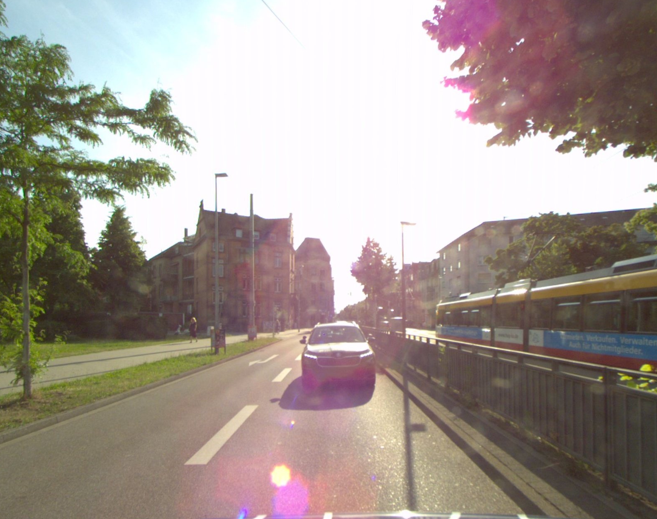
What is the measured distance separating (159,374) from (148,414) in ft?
15.6

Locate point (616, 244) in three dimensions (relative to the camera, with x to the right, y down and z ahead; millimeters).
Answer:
(28741, -1312, 38482)

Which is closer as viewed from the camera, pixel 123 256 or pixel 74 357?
pixel 74 357

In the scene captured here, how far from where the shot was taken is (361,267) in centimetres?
2202

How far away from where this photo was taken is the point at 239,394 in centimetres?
869

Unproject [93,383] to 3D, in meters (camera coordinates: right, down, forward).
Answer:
(-6.15, 3.24, 9.48)

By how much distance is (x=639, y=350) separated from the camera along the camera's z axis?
391 inches

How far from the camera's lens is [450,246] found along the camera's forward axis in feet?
233

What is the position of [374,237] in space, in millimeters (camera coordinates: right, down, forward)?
(2783, -1233, 23257)

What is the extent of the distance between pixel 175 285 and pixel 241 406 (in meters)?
65.0

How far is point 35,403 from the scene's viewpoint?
6.79 m

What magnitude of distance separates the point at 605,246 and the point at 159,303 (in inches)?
2632

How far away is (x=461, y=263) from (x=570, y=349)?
54287 millimetres

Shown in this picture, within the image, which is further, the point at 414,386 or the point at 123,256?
the point at 123,256

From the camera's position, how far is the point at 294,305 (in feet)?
201

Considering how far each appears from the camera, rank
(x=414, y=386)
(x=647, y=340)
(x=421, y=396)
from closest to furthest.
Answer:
(x=421, y=396) → (x=414, y=386) → (x=647, y=340)

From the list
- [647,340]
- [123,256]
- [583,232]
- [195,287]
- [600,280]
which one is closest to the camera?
[647,340]

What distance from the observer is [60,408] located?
6762mm

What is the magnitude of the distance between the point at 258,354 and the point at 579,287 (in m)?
15.1

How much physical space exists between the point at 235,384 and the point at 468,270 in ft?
191

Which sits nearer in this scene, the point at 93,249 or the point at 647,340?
the point at 647,340

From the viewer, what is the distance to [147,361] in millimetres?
14732

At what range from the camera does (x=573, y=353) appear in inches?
498
